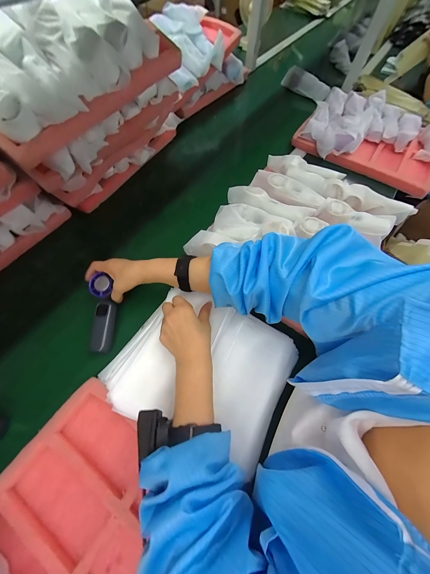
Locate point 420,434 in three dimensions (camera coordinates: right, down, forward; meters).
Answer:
(0.162, 0.116, 0.170)

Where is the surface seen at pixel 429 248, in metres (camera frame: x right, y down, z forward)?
(0.997, -0.180, 1.004)

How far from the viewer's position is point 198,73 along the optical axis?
0.697 metres

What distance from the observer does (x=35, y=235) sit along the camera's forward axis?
1.654 feet

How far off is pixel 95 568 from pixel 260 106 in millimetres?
1378

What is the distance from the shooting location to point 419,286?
20.0 centimetres

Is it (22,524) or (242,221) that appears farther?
(242,221)

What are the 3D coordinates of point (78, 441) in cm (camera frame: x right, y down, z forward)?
(-20.9, 23.8, 33.2)

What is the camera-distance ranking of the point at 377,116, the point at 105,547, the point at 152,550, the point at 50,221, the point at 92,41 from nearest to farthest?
the point at 152,550
the point at 105,547
the point at 92,41
the point at 50,221
the point at 377,116

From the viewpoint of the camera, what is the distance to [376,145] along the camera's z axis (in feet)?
2.427

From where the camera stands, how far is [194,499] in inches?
8.21

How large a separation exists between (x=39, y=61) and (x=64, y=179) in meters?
0.186

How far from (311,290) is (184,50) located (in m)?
0.876

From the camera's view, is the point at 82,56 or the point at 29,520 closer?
the point at 29,520

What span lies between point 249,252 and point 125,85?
451 mm

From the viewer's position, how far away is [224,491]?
224mm

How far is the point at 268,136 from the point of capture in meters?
1.026

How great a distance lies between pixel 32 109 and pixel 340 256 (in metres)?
0.565

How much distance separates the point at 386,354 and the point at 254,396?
0.802 ft

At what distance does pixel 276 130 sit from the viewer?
3.299ft

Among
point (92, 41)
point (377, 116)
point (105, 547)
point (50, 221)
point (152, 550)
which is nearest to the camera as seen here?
point (152, 550)

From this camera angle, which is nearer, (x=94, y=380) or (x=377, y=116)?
(x=94, y=380)

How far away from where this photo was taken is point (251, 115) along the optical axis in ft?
3.191
